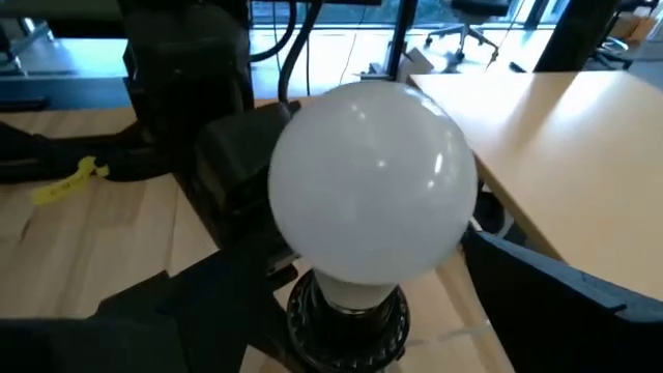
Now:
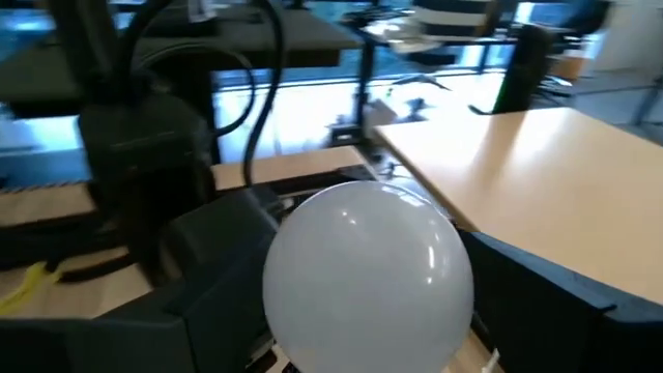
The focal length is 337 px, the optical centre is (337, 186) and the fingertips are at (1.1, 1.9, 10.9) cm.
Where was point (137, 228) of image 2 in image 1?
[176, 136]
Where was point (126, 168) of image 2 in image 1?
[171, 70]
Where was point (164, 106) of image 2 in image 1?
[207, 14]
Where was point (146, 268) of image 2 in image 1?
[182, 179]
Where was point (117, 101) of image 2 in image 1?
[163, 8]
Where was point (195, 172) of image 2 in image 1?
[234, 85]
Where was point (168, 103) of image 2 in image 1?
[211, 11]
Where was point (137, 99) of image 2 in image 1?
[182, 6]
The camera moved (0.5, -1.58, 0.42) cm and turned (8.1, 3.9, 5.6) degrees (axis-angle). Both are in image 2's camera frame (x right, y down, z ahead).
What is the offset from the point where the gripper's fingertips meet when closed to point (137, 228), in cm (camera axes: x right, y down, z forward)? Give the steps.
Same point in image 1: (176, 136)
Lens distortion: small
With the camera's turn undone = (176, 136) rotated by (-8.1, -3.9, -5.6) degrees = (146, 200)
Disparity in y = 200 - 228 = -28 px
Pixels from centre = 200 - 186 = 14 px
Depth = (focal length * move down - pixels from centre * move ahead) / disparity = (337 * (-1.58) - 14 * 0.42) / (-28) = (-532.46 - 5.88) / (-28) = -538.34 / (-28) = 19.2 cm
Right of the camera ~ -11.6 cm
Down from the camera ~ 2.4 cm
From the fingertips = (right, down, depth) - fingertips = (-11.6, 2.4, 19.2) - (1.1, 1.9, 10.9) = (-12.7, 0.5, 8.3) cm
If I closed now, would that point be between the fingertips? no
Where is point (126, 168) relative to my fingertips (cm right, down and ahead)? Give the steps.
Same point in image 1: (171, 70)
Lens distortion: small
With the camera's turn undone = (171, 70) rotated by (-8.1, -3.9, -5.6) degrees = (140, 135)
Disparity in y = 135 - 168 = -33 px
Pixels from centre = 135 - 186 = -51 px
Depth = (focal length * move down - pixels from centre * move ahead) / disparity = (337 * (-1.58) - (-51) * 0.42) / (-33) = (-532.46 - (-21.42)) / (-33) = -511.04 / (-33) = 15.5 cm
Right of the camera = (x - centre x) * depth / focal length = (126 - 337) * 15.5 / 337 = -9.7 cm
Down from the camera = (y - centre y) * depth / focal length = (168 - 186) * 15.5 / 337 = -0.8 cm
From the fingertips = (right, down, depth) - fingertips = (-9.7, -0.8, 15.5) - (1.1, 1.9, 10.9) = (-10.8, -2.7, 4.6) cm
If I closed now, would that point be between the fingertips? no
